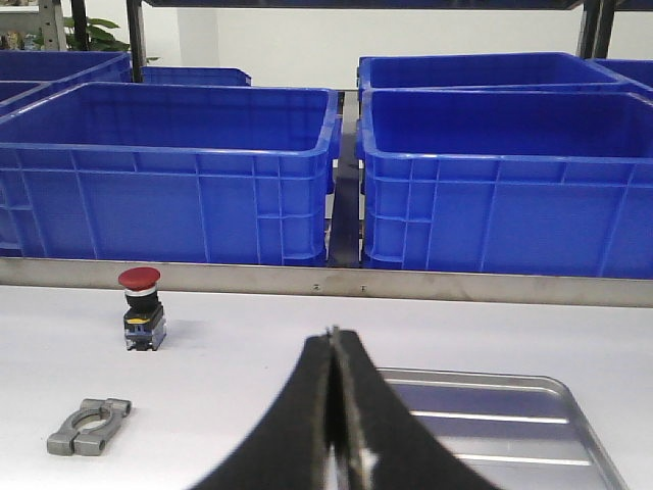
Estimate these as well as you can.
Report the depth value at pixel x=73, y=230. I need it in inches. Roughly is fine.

24

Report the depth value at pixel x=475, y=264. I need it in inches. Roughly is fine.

23

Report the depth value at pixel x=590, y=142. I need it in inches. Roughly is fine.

32

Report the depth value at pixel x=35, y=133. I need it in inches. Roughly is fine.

28

